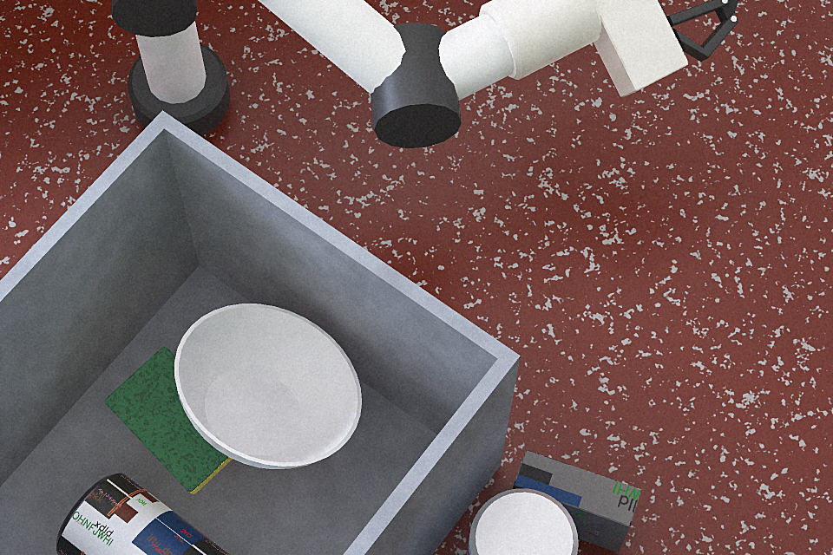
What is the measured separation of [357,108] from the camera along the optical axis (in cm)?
137.4

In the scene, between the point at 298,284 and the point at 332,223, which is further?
the point at 332,223

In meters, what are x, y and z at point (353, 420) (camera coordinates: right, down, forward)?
(-0.044, 0.100, 1.140)

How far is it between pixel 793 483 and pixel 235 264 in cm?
45.5

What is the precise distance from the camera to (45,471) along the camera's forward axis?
1.234m

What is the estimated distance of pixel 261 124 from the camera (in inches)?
53.82

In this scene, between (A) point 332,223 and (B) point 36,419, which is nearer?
(B) point 36,419

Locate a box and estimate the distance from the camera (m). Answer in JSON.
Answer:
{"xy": [583, 498], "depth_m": 1.161}

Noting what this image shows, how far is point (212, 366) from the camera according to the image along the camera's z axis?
116.3 cm

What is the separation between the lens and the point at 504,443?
119.7 centimetres

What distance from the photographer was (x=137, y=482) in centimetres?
123.1

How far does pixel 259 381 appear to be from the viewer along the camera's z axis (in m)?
1.178

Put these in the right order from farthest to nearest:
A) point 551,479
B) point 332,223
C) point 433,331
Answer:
point 332,223
point 551,479
point 433,331

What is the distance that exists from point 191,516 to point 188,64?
13.95 inches

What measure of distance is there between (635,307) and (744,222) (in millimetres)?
121

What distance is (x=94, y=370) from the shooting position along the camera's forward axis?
1.251 meters

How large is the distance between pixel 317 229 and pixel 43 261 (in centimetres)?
18.1

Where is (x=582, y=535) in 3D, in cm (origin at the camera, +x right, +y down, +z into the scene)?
(12.3, 19.1, 120.8)
